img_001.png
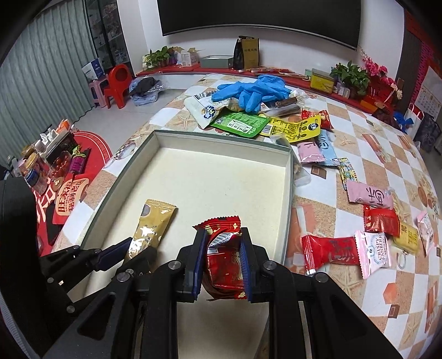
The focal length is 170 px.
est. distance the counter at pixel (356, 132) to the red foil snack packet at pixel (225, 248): 0.382 m.
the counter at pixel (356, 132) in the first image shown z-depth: 0.279 m.
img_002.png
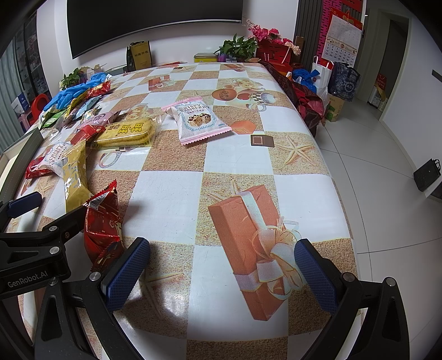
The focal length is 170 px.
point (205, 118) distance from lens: 0.181 m.
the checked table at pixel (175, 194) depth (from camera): 0.136 m.
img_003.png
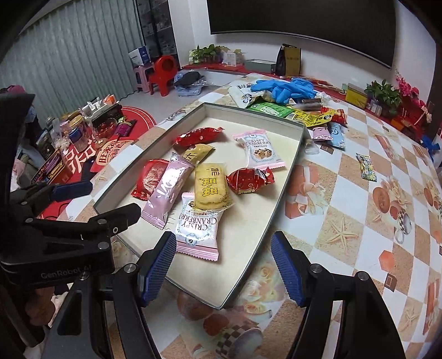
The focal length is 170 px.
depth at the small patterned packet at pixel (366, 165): 0.217 m.
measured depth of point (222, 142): 0.289 m.
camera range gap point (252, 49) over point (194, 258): 1.296 m.
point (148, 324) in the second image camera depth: 0.072 m.
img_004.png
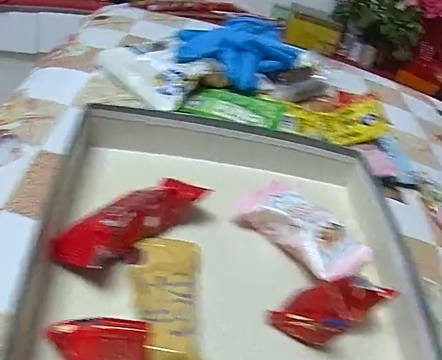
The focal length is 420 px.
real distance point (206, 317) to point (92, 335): 0.065 m.
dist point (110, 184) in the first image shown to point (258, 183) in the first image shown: 0.222 m.
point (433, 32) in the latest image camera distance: 1.414 m.
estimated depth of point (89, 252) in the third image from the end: 0.081 m.
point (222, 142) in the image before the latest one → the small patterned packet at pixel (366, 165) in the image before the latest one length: 0.262 m.
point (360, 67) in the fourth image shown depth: 1.411 m.
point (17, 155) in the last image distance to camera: 0.267 m.
